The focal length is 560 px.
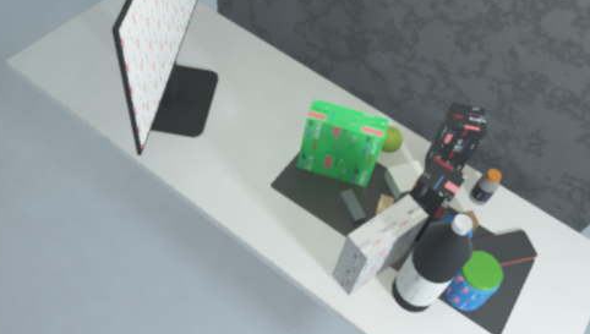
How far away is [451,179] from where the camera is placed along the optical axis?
1127 millimetres

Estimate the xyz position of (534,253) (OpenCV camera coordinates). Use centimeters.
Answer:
(53.1, 19.2, 127.1)

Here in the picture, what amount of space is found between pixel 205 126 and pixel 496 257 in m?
0.735

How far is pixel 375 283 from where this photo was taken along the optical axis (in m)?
1.200

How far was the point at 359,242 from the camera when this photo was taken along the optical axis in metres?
1.039

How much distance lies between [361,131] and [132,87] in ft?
1.551

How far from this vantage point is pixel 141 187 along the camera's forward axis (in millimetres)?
2294

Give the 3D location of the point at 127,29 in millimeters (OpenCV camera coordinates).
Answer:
(-272, -223, 899)

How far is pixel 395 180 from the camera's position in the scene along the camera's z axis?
130.2cm

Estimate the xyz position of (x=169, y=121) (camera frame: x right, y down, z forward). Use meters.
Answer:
(-0.306, -0.110, 1.358)

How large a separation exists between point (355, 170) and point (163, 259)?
3.658 ft

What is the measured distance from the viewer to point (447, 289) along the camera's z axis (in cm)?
118.1

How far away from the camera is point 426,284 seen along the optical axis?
1.057 metres

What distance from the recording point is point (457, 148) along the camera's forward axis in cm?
124.7

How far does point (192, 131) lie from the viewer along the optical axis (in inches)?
53.13

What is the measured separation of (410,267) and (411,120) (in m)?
0.909
